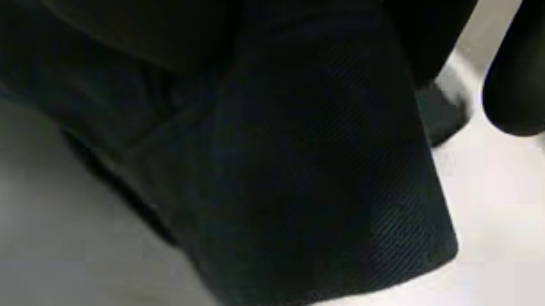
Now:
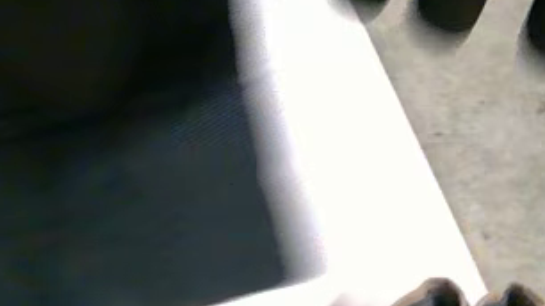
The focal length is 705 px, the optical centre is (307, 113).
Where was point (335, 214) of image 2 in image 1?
out of view
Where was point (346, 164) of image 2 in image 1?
out of view
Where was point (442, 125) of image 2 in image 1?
out of view
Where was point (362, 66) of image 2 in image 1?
out of view
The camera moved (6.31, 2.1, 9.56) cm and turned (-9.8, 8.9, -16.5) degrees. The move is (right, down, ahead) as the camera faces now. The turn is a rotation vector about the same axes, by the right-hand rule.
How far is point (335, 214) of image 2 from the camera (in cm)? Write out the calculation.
Match in image 1: out of view, so can't triangulate
Depth ≈ 39.3 cm
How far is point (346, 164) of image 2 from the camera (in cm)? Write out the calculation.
Match in image 1: out of view, so can't triangulate
Depth ≈ 43.5 cm
